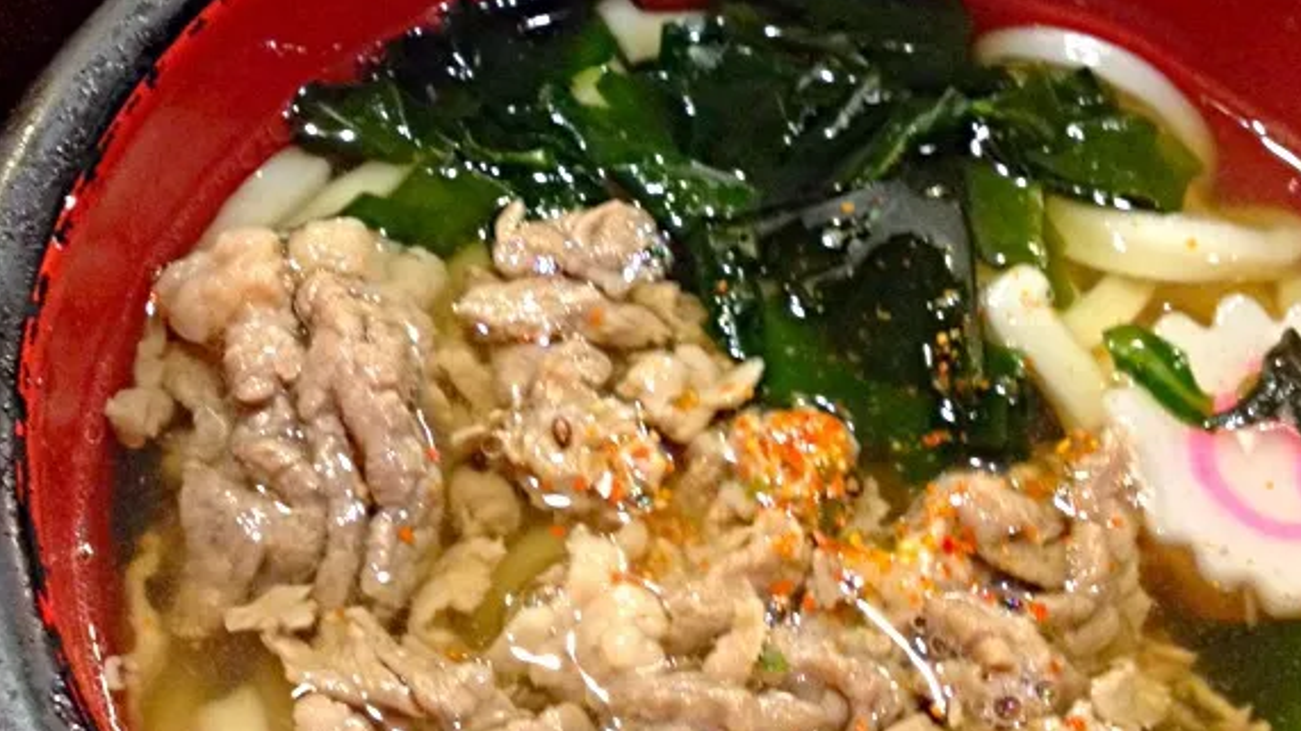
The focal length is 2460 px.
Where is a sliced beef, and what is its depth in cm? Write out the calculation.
Position in the image: (292, 417)
Opposite edges: (269, 231), (324, 604)
Size in pixels = √((324 − 269)² + (604 − 231)²) = 377 px
True size ≈ 4.5 cm
Distance from the camera = focal length × true size ÷ size in pixels = 2460 × 4.5 ÷ 377 = 29.4 cm
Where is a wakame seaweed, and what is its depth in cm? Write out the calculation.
Position in the image: (771, 176)
Opposite edges: (313, 87), (1174, 203)
Size in pixels = √((1174 − 313)² + (203 − 87)²) = 869 px
True size ≈ 11.7 cm
Distance from the camera = focal length × true size ÷ size in pixels = 2460 × 11.7 ÷ 869 = 33.1 cm
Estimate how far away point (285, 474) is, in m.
0.29
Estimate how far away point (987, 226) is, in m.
0.33
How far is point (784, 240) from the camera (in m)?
0.33
